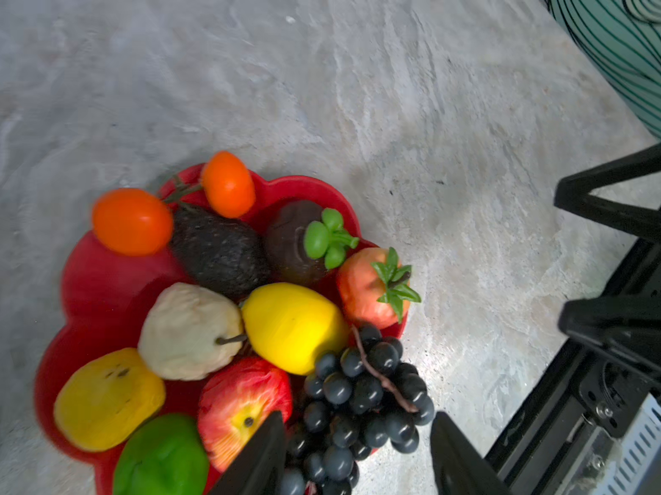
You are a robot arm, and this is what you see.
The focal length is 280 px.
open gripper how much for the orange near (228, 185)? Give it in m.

Just about 0.03 m.

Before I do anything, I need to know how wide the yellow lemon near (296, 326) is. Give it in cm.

Somewhere near 7 cm.

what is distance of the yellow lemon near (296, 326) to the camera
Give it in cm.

About 20 cm from the camera.

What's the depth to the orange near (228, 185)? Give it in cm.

20 cm or so.

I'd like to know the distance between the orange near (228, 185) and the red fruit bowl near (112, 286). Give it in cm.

approx 11 cm

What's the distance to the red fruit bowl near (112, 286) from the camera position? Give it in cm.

Approximately 21 cm.

